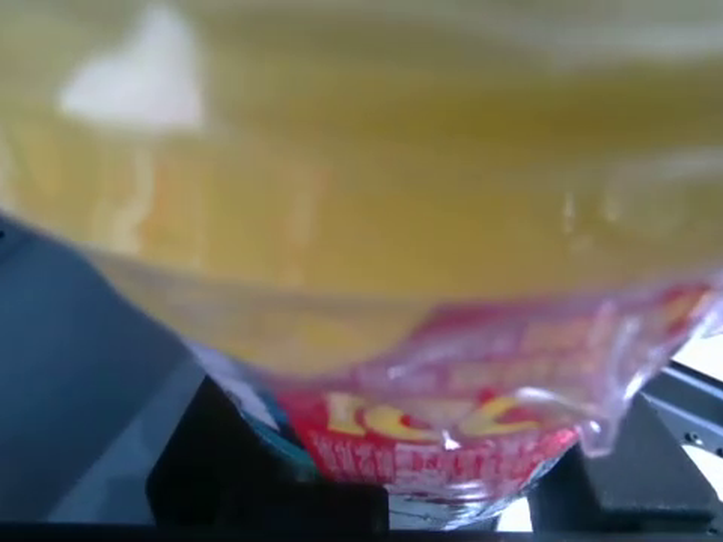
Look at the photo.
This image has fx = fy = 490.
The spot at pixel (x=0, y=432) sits 248 mm from the camera.
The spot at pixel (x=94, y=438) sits 245 mm from the camera.
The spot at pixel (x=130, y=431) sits 244 mm from the camera.
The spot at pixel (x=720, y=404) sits 381 mm from the camera.
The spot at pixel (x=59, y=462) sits 240 mm from the camera.
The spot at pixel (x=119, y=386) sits 259 mm from the camera.
